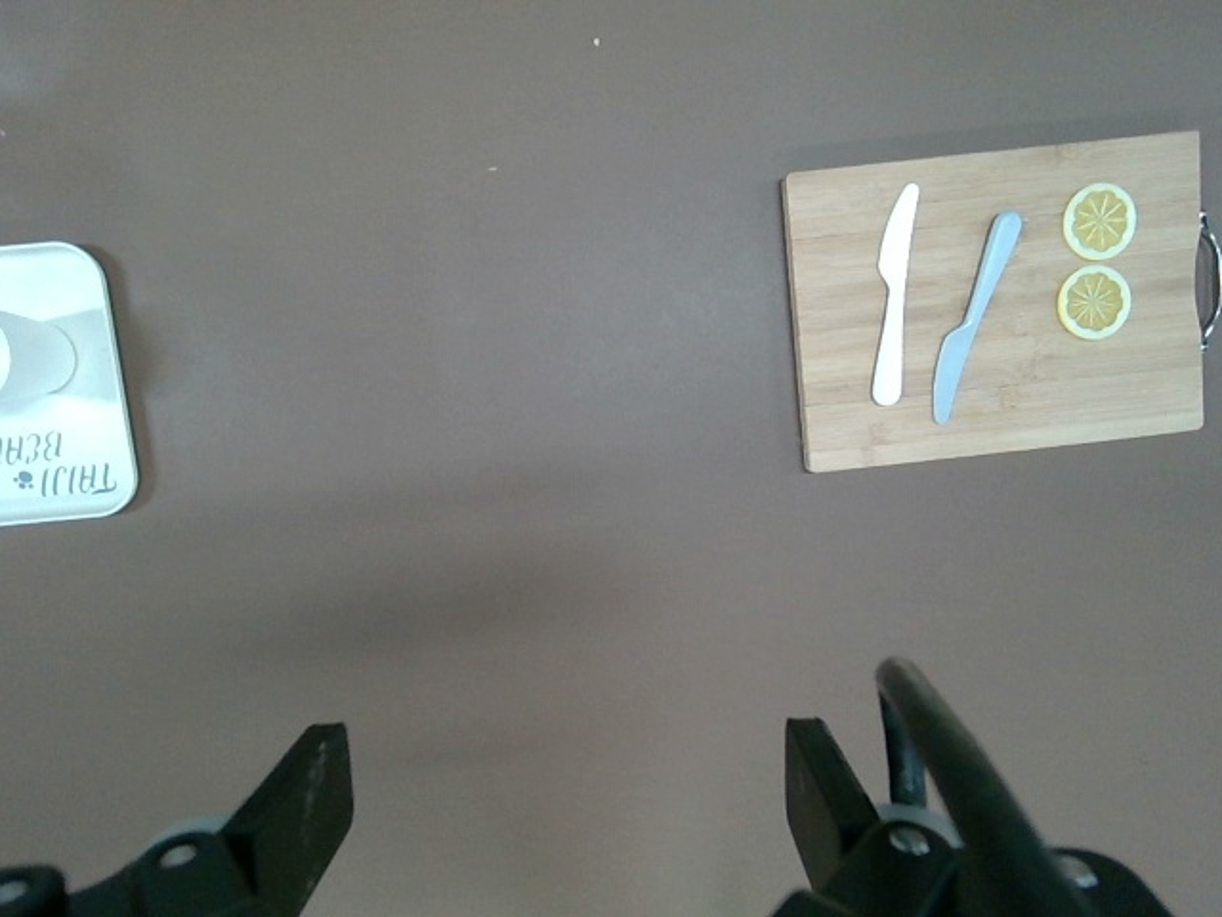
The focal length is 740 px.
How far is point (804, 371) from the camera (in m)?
0.596
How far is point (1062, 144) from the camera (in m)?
0.580
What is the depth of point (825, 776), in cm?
12.3
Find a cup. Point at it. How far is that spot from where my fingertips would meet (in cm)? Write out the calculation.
Where the fingertips would meet: at (566, 730), depth ≈ 16.4 cm
Cup: at (35, 352), depth ≈ 59.0 cm
Ahead = object depth − fingertip depth = 59.0 − 16.4 = 42.6 cm
Right of the fingertips ≈ -45.7 cm
Down from the fingertips ≈ -14.8 cm
Distance = √(ahead² + right² + down²) = √(42.6² + (-45.7)² + (-14.8)²) = 64.2 cm
